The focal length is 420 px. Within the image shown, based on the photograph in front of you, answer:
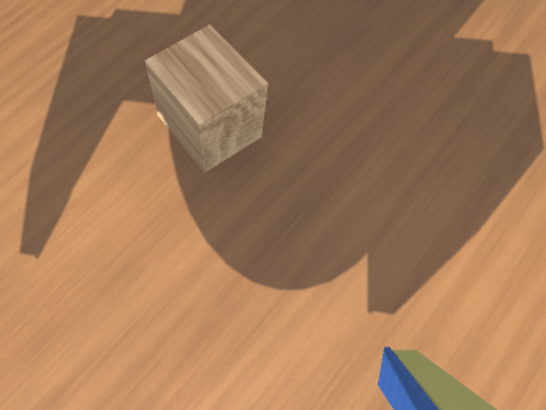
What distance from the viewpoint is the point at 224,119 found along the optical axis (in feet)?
0.395

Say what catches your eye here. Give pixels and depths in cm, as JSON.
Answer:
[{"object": "block", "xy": [207, 96], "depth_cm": 11.8}]

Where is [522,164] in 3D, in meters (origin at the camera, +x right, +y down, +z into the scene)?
(0.075, -0.013, 0.149)

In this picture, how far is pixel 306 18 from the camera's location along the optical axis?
0.171 metres

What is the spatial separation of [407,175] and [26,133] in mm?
130

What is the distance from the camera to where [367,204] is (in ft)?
0.453

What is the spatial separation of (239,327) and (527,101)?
12.3 cm

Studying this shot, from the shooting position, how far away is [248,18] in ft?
0.555

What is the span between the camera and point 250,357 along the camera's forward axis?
0.114 metres

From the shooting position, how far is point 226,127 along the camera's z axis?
12.5cm

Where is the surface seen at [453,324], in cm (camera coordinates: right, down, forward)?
(4.7, 3.2, 12.5)

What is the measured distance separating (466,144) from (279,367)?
94 millimetres

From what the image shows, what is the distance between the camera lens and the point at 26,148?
13.5 cm

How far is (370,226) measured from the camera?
0.443 ft
